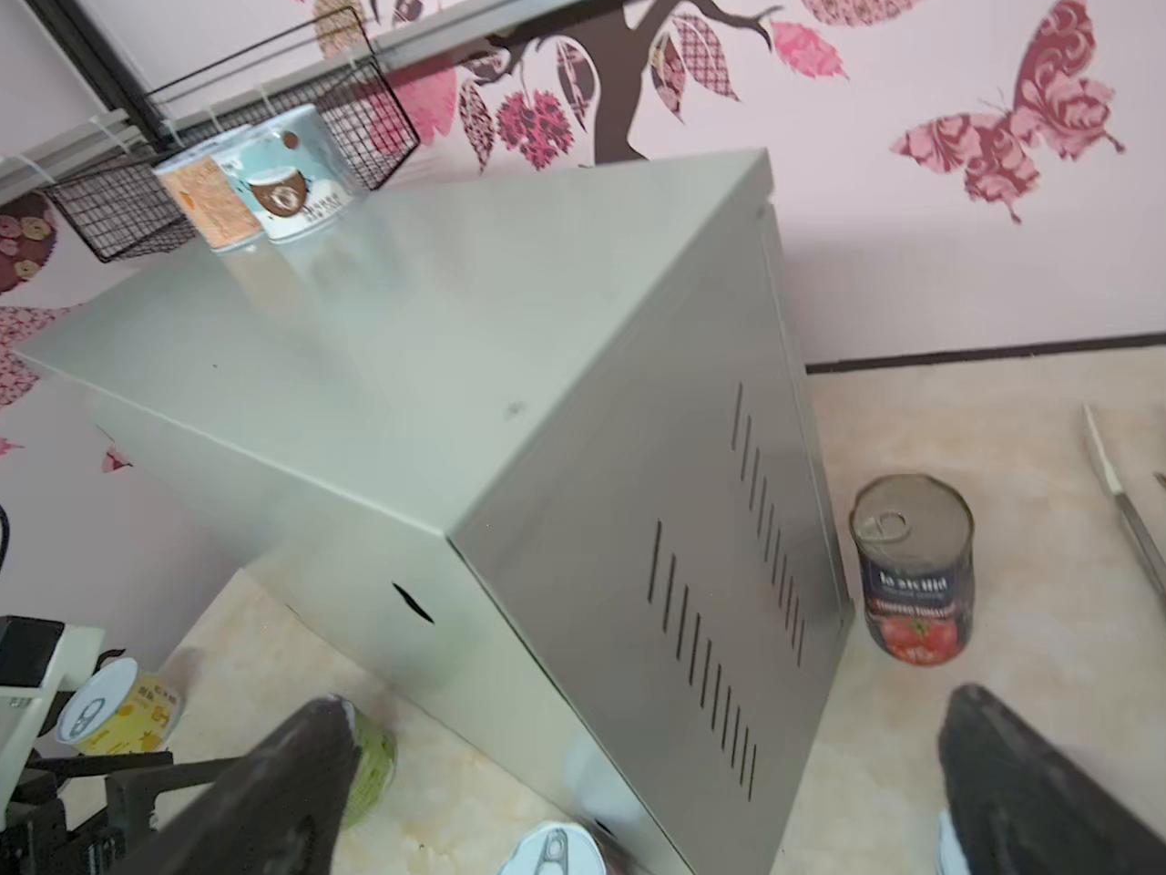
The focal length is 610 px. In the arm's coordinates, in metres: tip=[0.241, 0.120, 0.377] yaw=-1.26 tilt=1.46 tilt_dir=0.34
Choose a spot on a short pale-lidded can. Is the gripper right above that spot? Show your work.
Short pale-lidded can: pixel (908, 517)
Going straight down, the gripper lands: below the picture
Gap right in the picture ≈ 0.108 m
Gap up in the picture ≈ 0.229 m
Picture right, in the arm's axes = (cos(yaw), sin(yaw)) = (cos(-1.26), sin(-1.26)) = (0.306, -0.952)
Picture up, in the arm's axes = (-sin(yaw), cos(yaw)) = (0.952, 0.306)
Move = gap right * picture right + gap up * picture up = 0.108 * (0.306, -0.952) + 0.229 * (0.952, 0.306) = (0.251, -0.033) m
New position = tip + move = (0.241, 0.120) + (0.251, -0.033) = (0.492, 0.087) m
Length of the move = sqrt(0.251^2 + (-0.033)^2) = 0.253 m
Lined up (within 0.02 m)? 0.253 >= 0.02, so no
